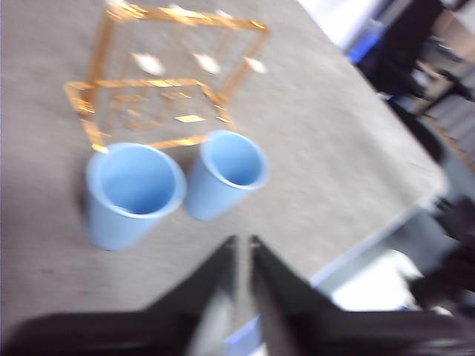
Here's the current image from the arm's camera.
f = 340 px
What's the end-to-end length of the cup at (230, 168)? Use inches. Roughly 4.6 in.
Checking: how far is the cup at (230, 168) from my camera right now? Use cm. That's 45.5 cm.
